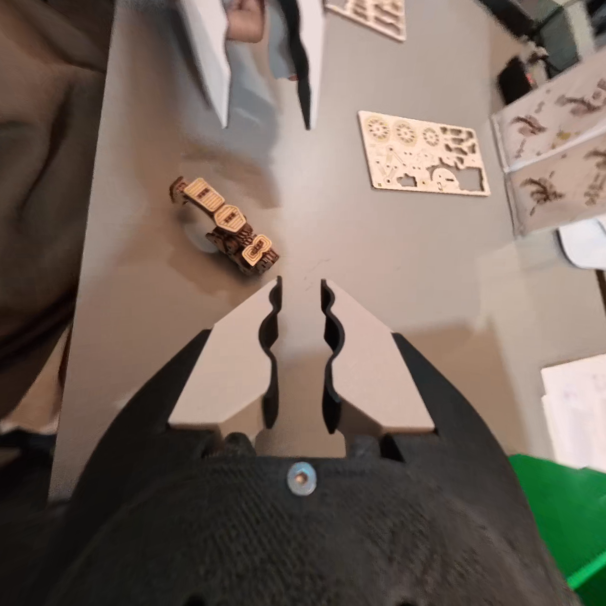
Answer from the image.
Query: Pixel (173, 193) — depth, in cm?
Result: Somewhere near 17.8 centimetres.
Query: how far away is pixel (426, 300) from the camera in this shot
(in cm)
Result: About 25.5 centimetres.
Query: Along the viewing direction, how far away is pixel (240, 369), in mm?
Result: 78 millimetres or so.
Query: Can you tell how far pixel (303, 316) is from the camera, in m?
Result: That's 0.214 metres.
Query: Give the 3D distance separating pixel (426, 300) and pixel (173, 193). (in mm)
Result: About 240 millimetres, straight-line.
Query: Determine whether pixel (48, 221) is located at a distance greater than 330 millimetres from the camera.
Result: No
